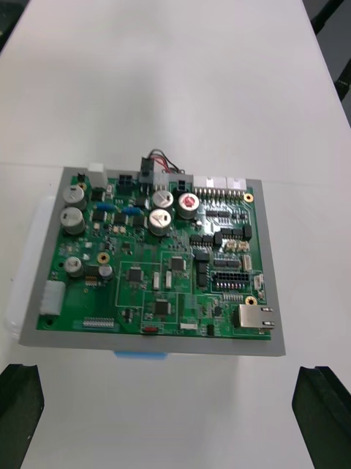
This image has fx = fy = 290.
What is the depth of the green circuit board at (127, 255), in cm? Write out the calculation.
Physical size ≈ 17.0 cm
Edges: (54, 251), (261, 263)
Apparent size = √((261 − 54)² + (263 − 251)²) = 207 px
Distance = focal length × physical size / apparent size = 290 × 17.0 / 207 = 23.8 cm
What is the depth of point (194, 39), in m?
0.661
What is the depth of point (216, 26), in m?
0.697
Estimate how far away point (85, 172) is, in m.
0.269
